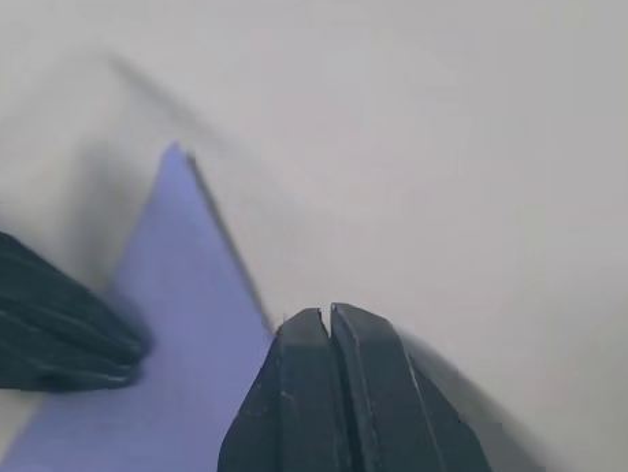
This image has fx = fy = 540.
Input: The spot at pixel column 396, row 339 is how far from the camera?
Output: approximately 77 millimeters
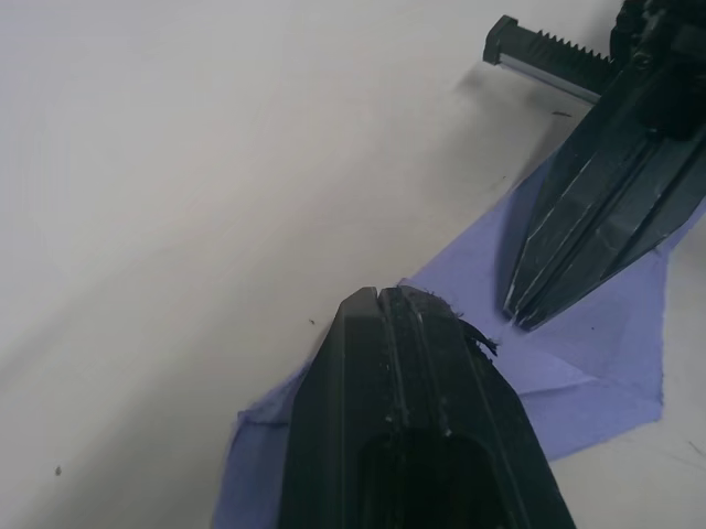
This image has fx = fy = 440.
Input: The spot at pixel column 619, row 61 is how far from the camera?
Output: approximately 111 millimeters
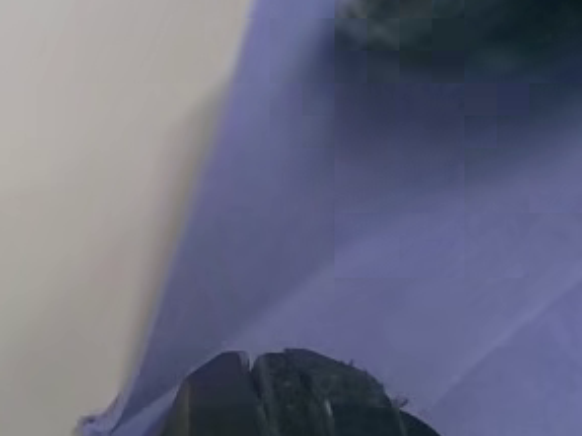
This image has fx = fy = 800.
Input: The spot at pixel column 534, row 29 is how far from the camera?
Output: approximately 102 millimeters
